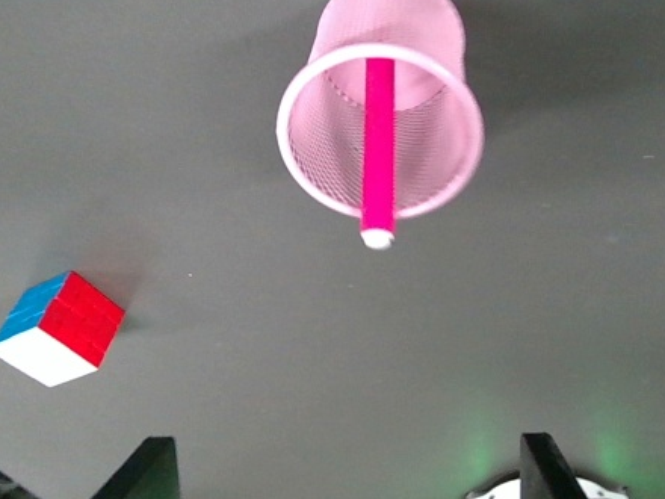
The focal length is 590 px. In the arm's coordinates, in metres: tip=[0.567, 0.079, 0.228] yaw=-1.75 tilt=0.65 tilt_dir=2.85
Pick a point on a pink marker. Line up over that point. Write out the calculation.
Pink marker: pixel (378, 223)
Going straight down, the gripper lands at: (387, 182)
Error right in the image ≈ -0.004 m
Error up in the image ≈ -0.012 m
Image right, in the arm's axes = (cos(yaw), sin(yaw)) = (cos(-1.75), sin(-1.75)) = (-0.178, -0.984)
Image up, in the arm's axes = (-sin(yaw), cos(yaw)) = (0.984, -0.178)
Move = error right × image right + error up × image up = -0.004 × (-0.178, -0.984) + (-0.012) × (0.984, -0.178) = (-0.011, 0.006) m
Goal = tip + move = (0.567, 0.079) + (-0.011, 0.006) = (0.556, 0.085) m
Distance to move = √((-0.011)² + 0.006²) = 0.013 m
Lined up before moving (within 0.02 m)? 0.013 < 0.02, so yes
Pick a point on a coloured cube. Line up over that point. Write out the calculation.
Coloured cube: pixel (56, 334)
Going straight down, the gripper lands at: (387, 182)
Error right in the image ≈ -0.258 m
Error up in the image ≈ -0.180 m
Image right, in the arm's axes = (cos(yaw), sin(yaw)) = (cos(-1.75), sin(-1.75)) = (-0.178, -0.984)
Image up, in the arm's axes = (-sin(yaw), cos(yaw)) = (0.984, -0.178)
Move = error right × image right + error up × image up = -0.258 × (-0.178, -0.984) + (-0.180) × (0.984, -0.178) = (-0.131, 0.286) m
Goal = tip + move = (0.567, 0.079) + (-0.131, 0.286) = (0.436, 0.365) m
Distance to move = √((-0.131)² + 0.286²) = 0.315 m
Lined up before moving (within 0.02 m)? 0.315 ≥ 0.02, so no
